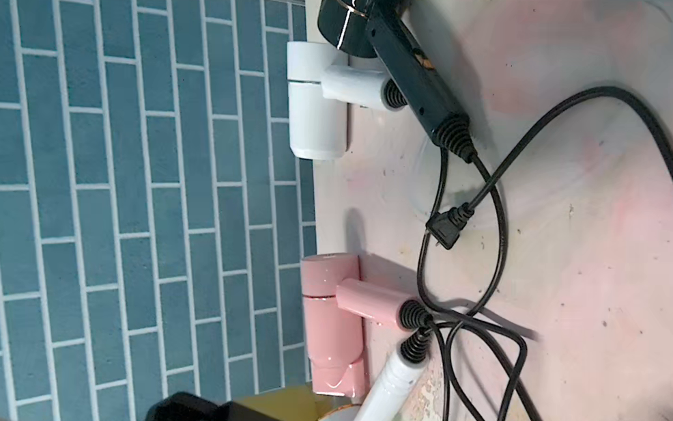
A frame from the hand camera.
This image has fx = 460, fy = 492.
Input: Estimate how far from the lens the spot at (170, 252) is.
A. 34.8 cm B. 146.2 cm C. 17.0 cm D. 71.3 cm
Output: D.
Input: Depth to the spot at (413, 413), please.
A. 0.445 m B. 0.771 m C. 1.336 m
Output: A.
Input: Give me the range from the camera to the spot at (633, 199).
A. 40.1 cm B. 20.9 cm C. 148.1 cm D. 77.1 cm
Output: B.
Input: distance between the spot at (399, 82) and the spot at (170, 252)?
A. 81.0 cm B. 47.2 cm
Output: B.
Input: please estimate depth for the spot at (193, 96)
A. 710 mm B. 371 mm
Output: A.
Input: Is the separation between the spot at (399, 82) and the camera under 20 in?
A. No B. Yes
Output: B.
